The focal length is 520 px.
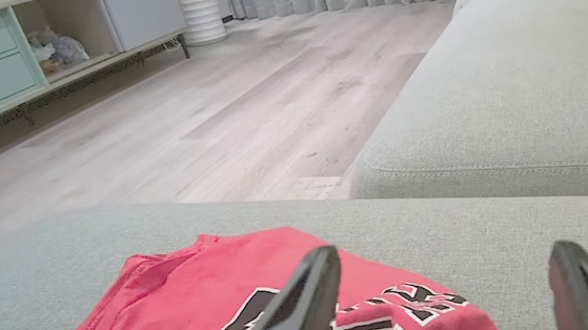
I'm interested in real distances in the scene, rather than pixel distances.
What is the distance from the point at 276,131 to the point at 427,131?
121.1cm

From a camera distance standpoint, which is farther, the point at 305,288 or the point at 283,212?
the point at 283,212

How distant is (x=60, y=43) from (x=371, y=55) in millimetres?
1412

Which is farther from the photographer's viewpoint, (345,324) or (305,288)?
(345,324)

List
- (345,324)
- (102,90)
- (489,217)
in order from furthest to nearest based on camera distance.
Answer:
(102,90) → (489,217) → (345,324)

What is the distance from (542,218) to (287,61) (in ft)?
7.971

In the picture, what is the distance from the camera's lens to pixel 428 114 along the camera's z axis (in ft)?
2.345

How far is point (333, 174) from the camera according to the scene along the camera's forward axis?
145.5 centimetres

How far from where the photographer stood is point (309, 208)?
52.5 centimetres

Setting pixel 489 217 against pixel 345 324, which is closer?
pixel 345 324

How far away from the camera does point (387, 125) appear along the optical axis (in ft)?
2.454

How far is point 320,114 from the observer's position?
192.9 centimetres

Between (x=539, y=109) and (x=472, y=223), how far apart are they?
0.978 ft

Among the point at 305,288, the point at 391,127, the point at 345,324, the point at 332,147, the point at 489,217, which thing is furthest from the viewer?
the point at 332,147

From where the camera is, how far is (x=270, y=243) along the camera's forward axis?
1.368 ft

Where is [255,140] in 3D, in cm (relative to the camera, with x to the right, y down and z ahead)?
(-11.9, -7.8, 182.8)

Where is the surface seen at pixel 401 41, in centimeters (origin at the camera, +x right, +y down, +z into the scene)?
(54.1, -63.2, 267.1)

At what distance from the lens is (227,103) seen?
2294 millimetres

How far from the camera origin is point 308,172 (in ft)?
4.948

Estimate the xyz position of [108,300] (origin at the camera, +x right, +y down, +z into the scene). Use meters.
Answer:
(-0.133, 0.101, 0.423)

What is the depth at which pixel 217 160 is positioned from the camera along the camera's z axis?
1.743m

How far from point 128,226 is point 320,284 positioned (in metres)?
0.526

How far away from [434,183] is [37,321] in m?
0.409
